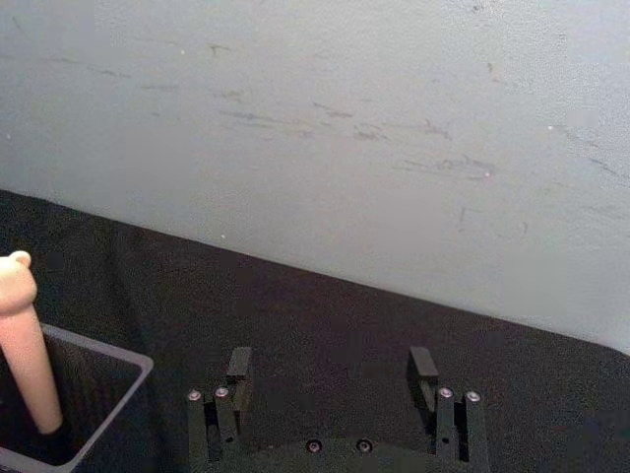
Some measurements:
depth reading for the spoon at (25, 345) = 154 mm
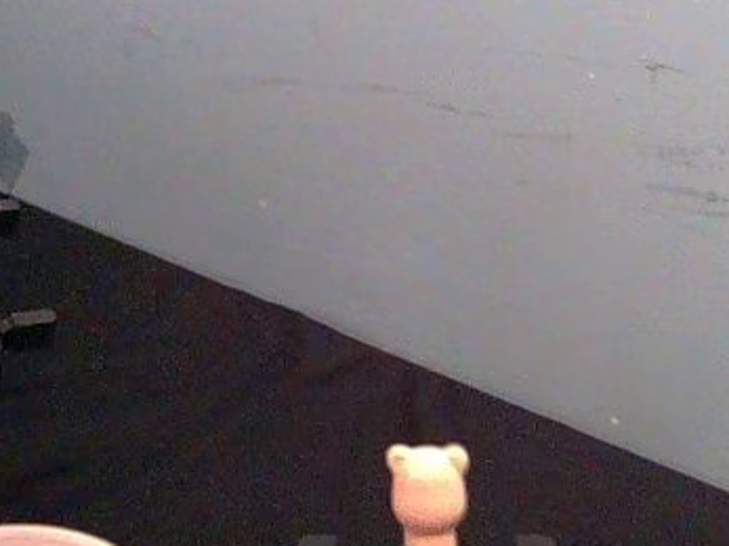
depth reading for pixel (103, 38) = 670 mm
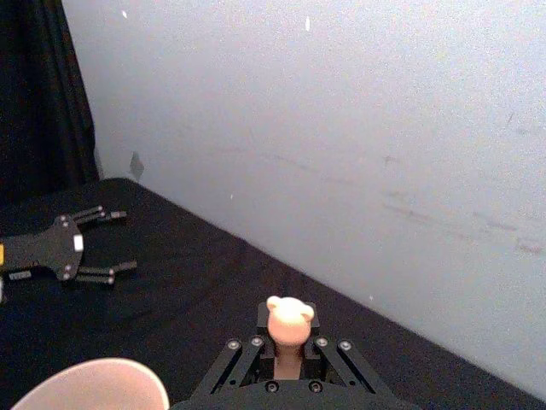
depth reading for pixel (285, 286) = 512 mm
